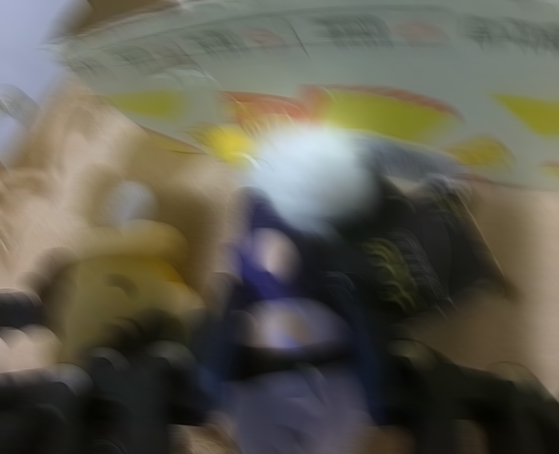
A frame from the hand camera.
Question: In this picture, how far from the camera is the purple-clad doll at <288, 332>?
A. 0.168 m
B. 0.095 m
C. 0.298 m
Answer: B.

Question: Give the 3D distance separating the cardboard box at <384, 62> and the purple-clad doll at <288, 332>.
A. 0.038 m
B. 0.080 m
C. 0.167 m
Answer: B.

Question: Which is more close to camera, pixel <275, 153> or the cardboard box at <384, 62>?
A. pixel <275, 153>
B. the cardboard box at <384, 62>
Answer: B.

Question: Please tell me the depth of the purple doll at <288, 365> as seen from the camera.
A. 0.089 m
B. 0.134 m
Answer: A.

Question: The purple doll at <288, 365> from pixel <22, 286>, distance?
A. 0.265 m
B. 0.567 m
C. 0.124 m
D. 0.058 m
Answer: A.

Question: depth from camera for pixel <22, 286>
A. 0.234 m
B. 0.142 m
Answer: A.

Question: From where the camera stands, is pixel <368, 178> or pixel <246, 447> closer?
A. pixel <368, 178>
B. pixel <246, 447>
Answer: B.

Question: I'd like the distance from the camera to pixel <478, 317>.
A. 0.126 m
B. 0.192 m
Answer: A.

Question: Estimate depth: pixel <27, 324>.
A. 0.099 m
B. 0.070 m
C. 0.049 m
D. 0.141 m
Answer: D.

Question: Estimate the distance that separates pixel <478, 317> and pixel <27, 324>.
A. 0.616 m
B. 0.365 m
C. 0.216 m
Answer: C.

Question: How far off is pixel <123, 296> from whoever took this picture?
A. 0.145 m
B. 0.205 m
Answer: A.

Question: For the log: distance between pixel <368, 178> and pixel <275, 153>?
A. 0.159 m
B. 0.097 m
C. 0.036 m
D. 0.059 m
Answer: C.

